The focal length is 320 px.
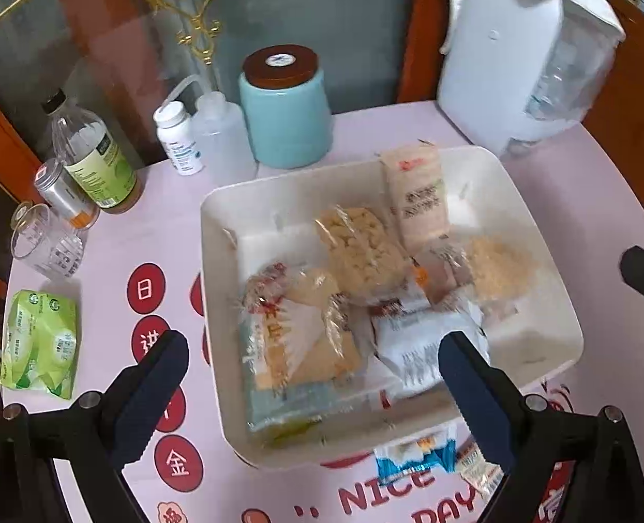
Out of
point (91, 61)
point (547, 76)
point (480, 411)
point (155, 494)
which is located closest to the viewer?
point (480, 411)

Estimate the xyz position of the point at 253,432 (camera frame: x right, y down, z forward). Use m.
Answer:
(-0.056, 0.145, 0.236)

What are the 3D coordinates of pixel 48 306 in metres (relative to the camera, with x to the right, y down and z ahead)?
(-0.316, 0.057, 0.268)

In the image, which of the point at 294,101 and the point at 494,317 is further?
the point at 294,101

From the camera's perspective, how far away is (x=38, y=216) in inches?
11.85

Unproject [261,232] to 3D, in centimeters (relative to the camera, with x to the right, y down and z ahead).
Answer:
(-6.7, -3.3, 35.2)

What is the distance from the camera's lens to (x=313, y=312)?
10.57 inches

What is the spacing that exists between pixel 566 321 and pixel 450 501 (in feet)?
0.683

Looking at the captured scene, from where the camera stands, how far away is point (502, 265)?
26.2 cm

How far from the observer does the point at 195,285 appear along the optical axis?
33.4 centimetres

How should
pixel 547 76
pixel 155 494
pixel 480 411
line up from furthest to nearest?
pixel 547 76, pixel 155 494, pixel 480 411

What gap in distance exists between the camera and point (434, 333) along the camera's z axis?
0.243 meters

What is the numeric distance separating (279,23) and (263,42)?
0.116ft

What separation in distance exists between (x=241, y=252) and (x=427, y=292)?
7.91 inches

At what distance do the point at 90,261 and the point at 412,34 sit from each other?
0.561 metres

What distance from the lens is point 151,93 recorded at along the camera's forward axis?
0.346 m

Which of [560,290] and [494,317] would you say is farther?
[494,317]

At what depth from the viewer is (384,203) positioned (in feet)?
1.125

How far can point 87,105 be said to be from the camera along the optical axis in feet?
1.018

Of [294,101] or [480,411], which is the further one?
[294,101]

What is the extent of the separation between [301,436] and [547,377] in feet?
0.728

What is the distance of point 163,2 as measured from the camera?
237mm

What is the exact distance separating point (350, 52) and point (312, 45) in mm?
65
